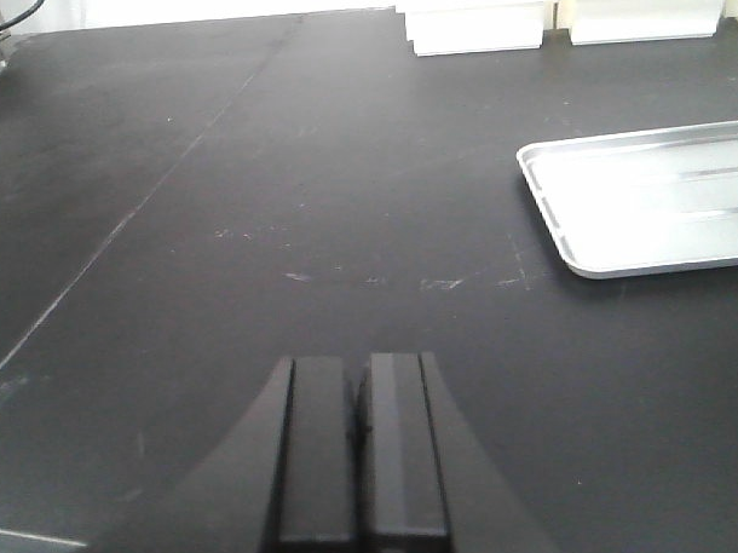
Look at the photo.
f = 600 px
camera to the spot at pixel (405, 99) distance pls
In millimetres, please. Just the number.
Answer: 542
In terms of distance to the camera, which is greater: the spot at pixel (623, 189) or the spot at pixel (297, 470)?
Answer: spot at pixel (623, 189)
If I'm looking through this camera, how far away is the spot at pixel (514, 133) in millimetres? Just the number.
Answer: 462
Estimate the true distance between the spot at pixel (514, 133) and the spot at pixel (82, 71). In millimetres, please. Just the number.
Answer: 563
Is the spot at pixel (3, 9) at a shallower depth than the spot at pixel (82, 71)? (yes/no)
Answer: No.
